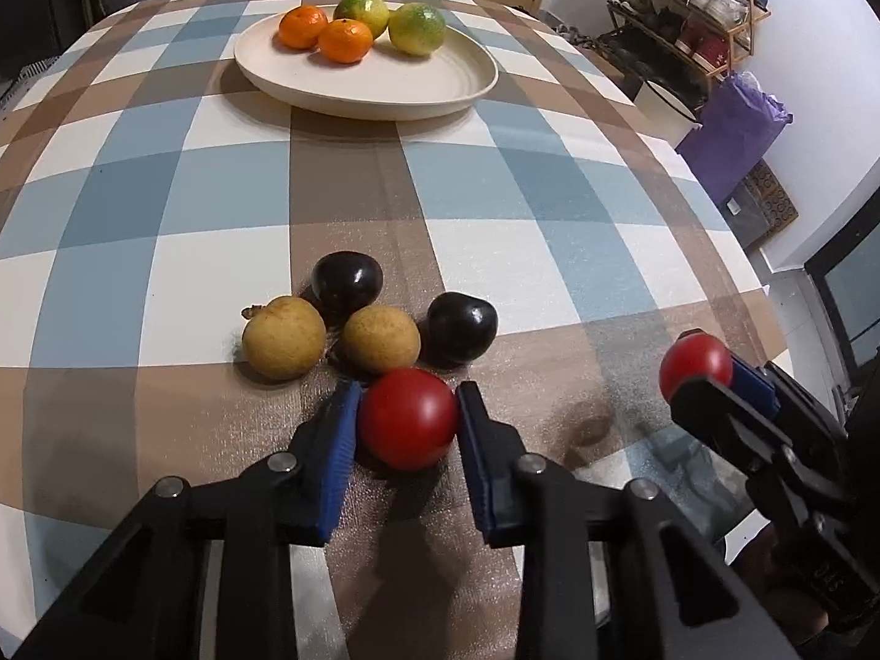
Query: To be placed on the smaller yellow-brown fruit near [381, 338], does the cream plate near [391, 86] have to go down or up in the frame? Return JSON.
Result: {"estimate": "down"}
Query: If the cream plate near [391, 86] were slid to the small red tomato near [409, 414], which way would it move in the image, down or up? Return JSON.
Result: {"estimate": "down"}
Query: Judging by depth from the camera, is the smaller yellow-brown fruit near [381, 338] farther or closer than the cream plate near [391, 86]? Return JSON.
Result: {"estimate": "closer"}
